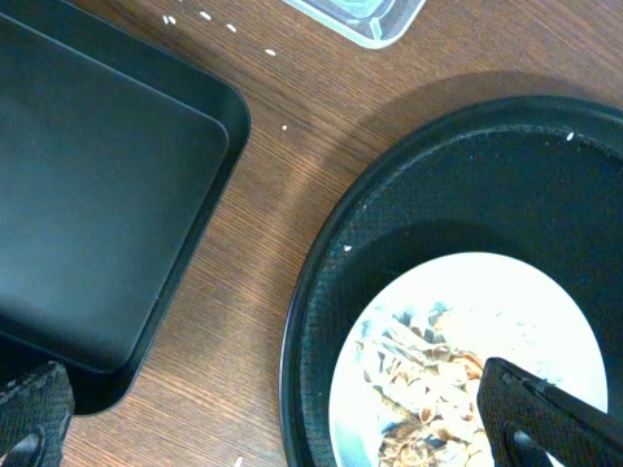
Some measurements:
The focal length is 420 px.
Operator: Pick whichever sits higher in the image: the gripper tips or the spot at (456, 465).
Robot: the gripper tips
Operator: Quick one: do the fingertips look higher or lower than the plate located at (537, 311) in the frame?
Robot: lower
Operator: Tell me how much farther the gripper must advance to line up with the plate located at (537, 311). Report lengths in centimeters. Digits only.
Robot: 15.9
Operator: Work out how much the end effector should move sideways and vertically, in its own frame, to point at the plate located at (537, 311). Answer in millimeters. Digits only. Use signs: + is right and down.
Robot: [+175, +98]
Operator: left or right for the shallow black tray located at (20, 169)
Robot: left
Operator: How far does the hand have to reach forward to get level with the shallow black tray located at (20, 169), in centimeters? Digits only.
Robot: 16.3
